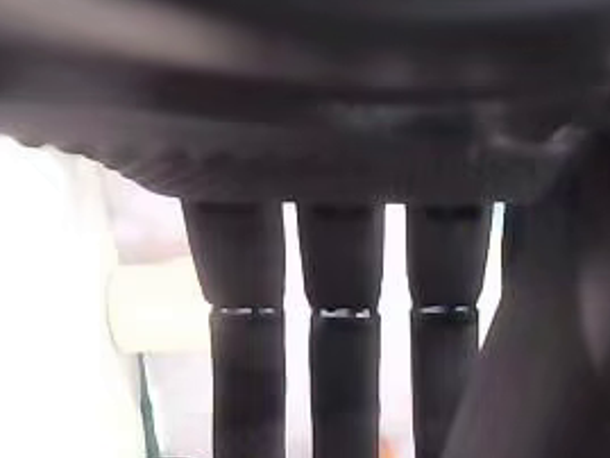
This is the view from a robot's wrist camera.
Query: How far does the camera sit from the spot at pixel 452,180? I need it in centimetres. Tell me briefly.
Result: The spot at pixel 452,180 lies at roughly 6.3 centimetres from the camera.
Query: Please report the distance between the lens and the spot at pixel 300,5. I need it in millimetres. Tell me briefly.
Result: The spot at pixel 300,5 is at a depth of 52 millimetres.
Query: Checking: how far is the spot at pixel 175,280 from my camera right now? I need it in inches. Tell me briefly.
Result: The spot at pixel 175,280 is at a depth of 23.3 inches.
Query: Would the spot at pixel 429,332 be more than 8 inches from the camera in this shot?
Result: Nope.
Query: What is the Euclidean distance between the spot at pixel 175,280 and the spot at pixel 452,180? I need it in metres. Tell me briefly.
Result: The distance from the spot at pixel 175,280 to the spot at pixel 452,180 is 0.543 metres.
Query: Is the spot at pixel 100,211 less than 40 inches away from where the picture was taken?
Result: Yep.
